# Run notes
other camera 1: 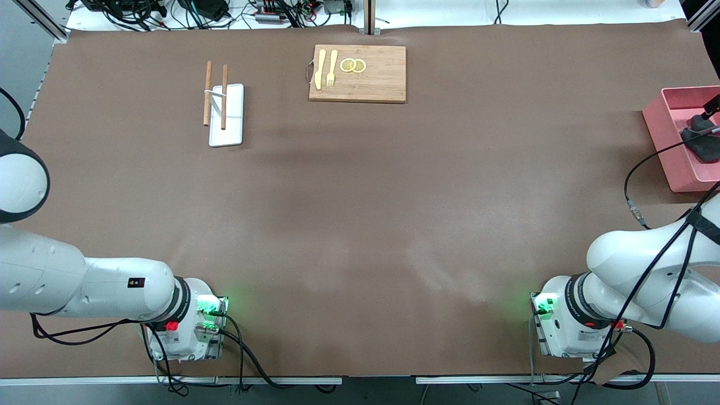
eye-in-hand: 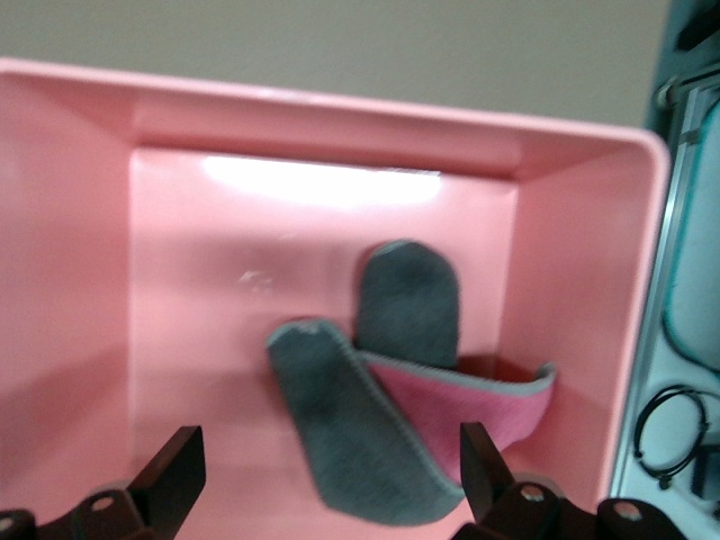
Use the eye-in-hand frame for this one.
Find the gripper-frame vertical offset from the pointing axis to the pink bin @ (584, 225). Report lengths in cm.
7.6 cm up.

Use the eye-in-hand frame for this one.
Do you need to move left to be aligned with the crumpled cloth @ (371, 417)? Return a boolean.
False

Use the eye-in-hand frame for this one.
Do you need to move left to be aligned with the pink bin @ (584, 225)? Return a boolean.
False

